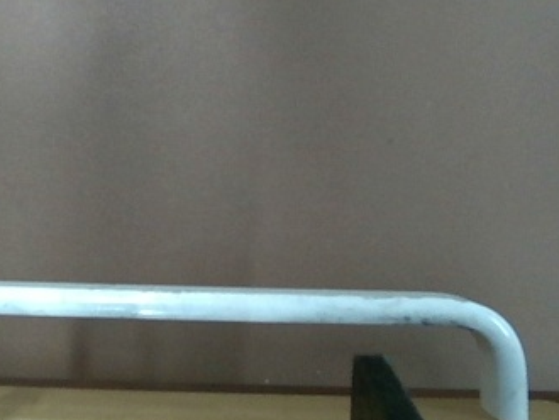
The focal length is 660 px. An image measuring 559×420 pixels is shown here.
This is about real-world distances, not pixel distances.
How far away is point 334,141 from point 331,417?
162 mm

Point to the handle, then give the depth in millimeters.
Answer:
[195, 303], 179 millimeters

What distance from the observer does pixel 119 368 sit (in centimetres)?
31.3

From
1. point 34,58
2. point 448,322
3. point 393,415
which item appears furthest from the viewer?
point 34,58

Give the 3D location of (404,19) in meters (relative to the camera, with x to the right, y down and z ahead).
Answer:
(0.058, -0.089, 0.307)

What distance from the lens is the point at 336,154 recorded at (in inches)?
12.27

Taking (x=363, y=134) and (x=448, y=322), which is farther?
(x=363, y=134)

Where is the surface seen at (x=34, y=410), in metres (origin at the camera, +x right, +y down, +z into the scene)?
(-0.062, 0.051, 0.167)

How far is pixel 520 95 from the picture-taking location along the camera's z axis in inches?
12.47

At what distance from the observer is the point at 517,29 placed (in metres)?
0.313

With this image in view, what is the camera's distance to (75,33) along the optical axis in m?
0.293

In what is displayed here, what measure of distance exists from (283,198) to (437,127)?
79mm

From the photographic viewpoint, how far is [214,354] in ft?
1.040

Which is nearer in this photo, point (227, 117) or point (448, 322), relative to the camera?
point (448, 322)

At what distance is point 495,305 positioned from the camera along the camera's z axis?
0.328m

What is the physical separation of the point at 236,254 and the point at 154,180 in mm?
52

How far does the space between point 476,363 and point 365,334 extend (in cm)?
5.4

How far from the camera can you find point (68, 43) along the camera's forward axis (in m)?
0.293
